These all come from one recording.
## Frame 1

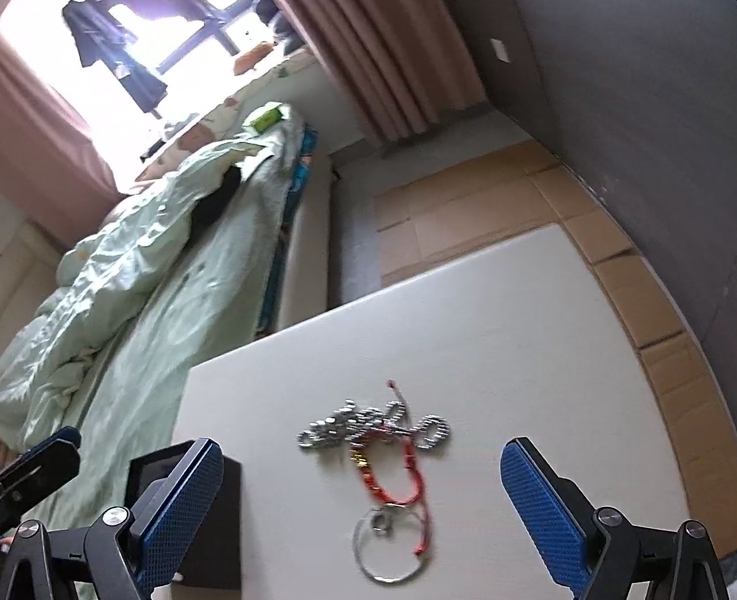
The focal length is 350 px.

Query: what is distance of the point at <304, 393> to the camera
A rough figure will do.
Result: 0.29 metres.
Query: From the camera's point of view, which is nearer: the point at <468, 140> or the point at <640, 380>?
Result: The point at <640, 380>.
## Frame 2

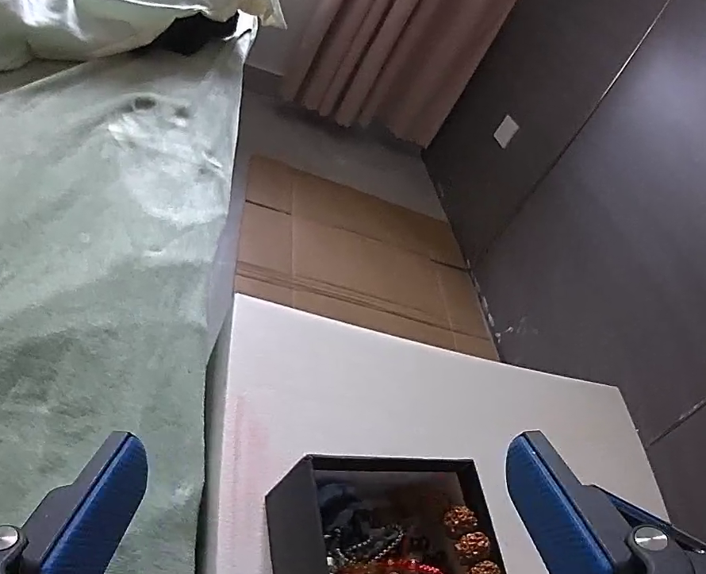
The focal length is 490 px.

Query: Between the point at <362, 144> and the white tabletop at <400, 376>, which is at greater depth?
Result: The point at <362, 144>.
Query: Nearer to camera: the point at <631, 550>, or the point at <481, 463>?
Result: The point at <631, 550>.
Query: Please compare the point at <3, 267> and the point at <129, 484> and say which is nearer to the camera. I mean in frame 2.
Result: The point at <129, 484>.
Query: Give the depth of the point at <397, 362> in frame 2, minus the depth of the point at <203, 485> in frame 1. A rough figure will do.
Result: 0.28 metres.
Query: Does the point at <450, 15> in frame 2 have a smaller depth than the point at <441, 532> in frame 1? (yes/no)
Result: No.
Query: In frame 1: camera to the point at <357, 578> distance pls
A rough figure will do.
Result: 0.17 metres.
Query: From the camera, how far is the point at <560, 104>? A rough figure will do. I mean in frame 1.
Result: 0.77 metres.
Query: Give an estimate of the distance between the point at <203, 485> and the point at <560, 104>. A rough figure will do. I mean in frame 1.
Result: 1.08 metres.
